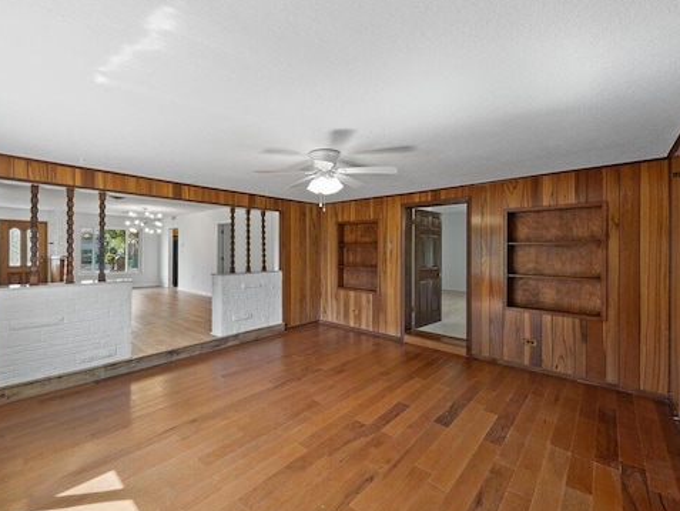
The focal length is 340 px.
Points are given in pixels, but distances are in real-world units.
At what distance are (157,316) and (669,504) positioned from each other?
6690 mm

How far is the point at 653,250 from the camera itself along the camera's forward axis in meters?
3.63

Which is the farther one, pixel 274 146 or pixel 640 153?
pixel 640 153

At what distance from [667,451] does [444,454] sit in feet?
5.03

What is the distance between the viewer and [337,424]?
2.72m

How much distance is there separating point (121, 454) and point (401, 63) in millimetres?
2900

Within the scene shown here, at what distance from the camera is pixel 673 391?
10.9 feet

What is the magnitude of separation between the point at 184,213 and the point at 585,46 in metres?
9.20

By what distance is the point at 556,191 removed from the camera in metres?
4.12

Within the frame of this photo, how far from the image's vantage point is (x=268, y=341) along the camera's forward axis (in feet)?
16.7

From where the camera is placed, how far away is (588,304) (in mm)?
4197

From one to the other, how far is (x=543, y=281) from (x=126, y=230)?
10731 mm

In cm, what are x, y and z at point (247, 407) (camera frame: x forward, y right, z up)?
(292, -83, -133)

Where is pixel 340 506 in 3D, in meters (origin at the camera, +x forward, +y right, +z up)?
(1.86, -0.02, -1.36)

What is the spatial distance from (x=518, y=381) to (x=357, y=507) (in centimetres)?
265

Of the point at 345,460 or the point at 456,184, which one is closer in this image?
the point at 345,460

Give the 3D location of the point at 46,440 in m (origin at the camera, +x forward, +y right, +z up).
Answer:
(2.26, -2.15, -1.35)

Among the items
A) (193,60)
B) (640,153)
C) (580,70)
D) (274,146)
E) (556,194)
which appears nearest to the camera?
(193,60)

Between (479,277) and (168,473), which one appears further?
(479,277)

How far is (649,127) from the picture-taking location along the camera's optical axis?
273 centimetres

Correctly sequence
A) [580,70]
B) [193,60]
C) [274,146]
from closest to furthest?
[193,60]
[580,70]
[274,146]

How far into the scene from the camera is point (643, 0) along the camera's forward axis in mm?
1372

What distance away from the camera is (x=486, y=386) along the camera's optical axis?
12.1 feet
